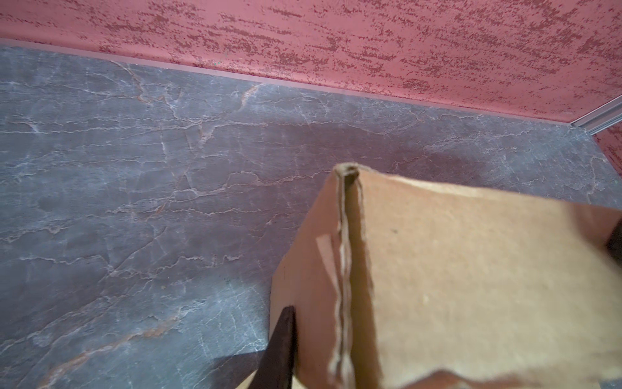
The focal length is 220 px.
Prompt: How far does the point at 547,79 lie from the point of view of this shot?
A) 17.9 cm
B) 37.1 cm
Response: B)

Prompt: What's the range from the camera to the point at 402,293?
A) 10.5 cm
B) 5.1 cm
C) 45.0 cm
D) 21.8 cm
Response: B)

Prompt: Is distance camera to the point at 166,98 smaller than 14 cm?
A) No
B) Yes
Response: A)

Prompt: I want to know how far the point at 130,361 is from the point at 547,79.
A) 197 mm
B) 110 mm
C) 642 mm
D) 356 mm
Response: C)

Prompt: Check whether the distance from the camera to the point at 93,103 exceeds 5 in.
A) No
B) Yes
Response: B)

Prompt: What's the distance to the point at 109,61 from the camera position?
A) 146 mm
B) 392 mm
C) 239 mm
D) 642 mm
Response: C)

